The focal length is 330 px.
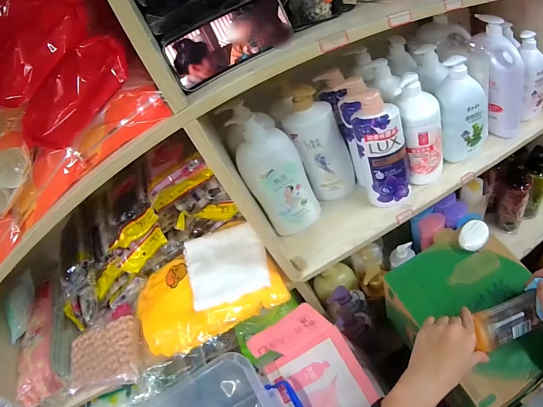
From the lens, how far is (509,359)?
0.36 metres

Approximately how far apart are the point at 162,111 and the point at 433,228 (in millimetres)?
653

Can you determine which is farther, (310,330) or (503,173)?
(503,173)

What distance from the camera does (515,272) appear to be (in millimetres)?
434

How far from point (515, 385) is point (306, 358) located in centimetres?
35.8

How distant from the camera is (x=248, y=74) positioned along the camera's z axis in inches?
13.78

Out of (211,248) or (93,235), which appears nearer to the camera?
(211,248)

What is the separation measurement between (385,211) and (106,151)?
49.5 cm

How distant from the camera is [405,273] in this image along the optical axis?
512 mm

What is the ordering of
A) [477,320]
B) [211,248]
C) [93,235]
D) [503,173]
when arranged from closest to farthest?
[477,320], [211,248], [93,235], [503,173]

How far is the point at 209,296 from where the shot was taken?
54.7 cm

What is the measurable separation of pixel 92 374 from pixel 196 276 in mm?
361

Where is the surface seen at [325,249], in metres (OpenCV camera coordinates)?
(0.101, 0.086, 0.604)

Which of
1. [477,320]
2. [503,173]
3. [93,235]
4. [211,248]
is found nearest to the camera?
[477,320]

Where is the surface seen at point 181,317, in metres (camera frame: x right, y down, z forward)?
(-0.169, 0.201, 0.554)

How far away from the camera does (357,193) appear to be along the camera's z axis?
25.91 inches

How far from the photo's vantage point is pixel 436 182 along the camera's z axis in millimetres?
598

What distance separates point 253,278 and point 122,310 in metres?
0.41

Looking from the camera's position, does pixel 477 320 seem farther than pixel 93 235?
No

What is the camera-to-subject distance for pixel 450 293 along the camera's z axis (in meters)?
0.46

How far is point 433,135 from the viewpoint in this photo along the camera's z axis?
0.54 meters

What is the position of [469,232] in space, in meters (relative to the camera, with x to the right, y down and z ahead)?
(0.336, 0.045, 0.484)

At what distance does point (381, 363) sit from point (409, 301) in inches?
12.36
